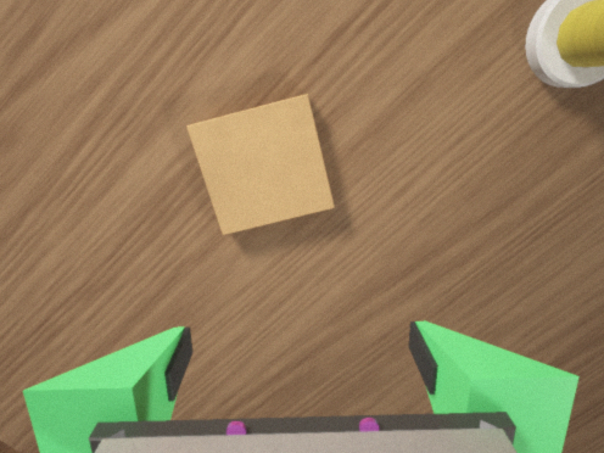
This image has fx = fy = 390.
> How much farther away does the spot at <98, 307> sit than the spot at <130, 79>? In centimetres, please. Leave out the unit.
8.2
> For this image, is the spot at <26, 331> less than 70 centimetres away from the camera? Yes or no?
Yes.
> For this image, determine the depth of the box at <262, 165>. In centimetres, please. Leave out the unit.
38.4
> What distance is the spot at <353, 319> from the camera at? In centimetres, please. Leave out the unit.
46.9
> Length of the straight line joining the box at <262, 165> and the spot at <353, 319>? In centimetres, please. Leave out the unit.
21.5
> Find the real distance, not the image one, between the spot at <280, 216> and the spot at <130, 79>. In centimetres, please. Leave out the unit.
19.7
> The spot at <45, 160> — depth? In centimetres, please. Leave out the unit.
40.0
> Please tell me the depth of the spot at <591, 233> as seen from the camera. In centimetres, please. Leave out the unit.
43.7
